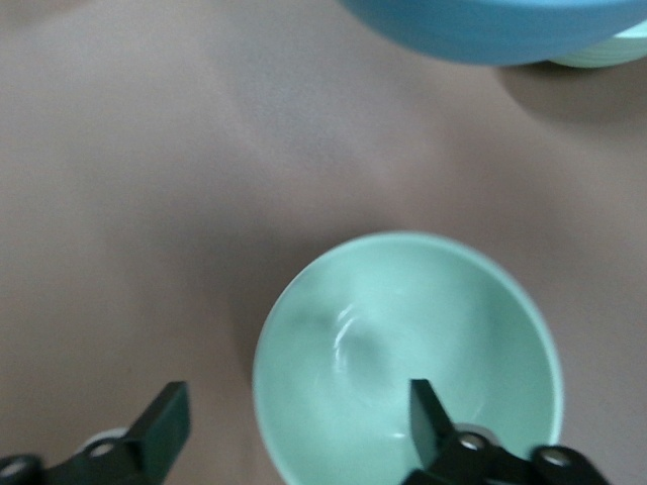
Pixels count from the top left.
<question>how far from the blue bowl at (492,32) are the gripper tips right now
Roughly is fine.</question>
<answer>16 cm</answer>
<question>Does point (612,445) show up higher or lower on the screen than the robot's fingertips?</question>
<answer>lower</answer>
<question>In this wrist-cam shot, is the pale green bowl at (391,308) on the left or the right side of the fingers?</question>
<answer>right</answer>
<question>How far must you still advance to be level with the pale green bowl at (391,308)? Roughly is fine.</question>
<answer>7 cm</answer>
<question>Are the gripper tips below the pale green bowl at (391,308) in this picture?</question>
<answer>yes</answer>
